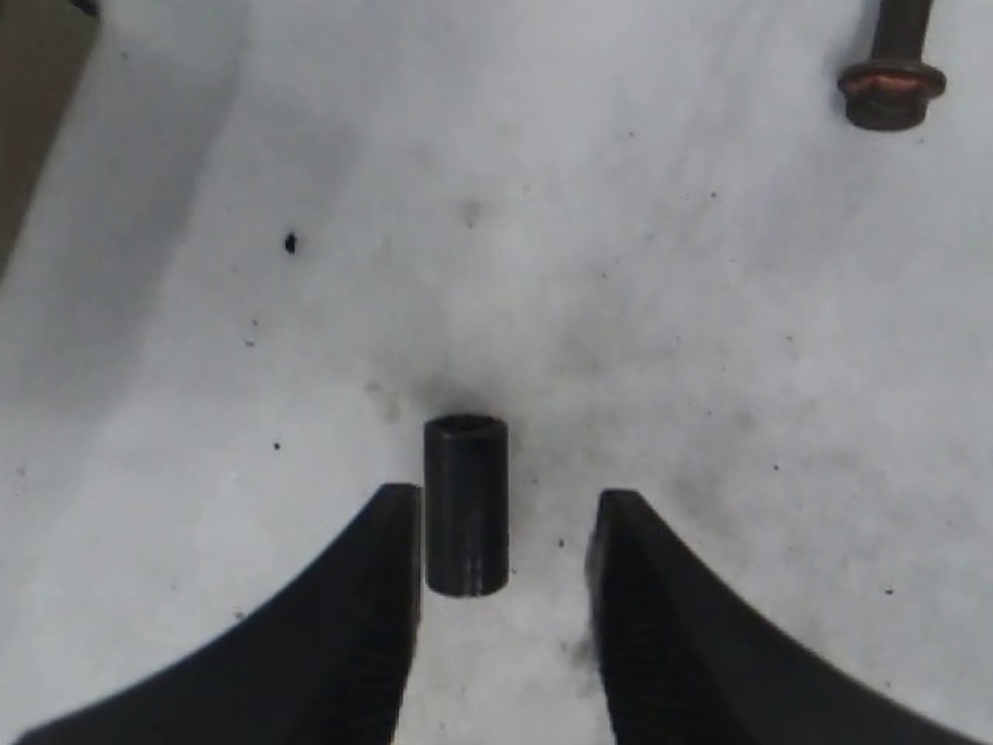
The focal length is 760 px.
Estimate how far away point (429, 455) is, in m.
0.17
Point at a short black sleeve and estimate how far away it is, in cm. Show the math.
Position in the image: (467, 503)
Opposite edges: (466, 413), (466, 596)
Size in the image = 596 - 413 = 183 px
Real size: about 3.9 cm
Distance = focal length * real size / size in the image = 760 * 3.9 / 183 = 16.2 cm
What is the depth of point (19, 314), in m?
0.16
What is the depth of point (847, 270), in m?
0.18
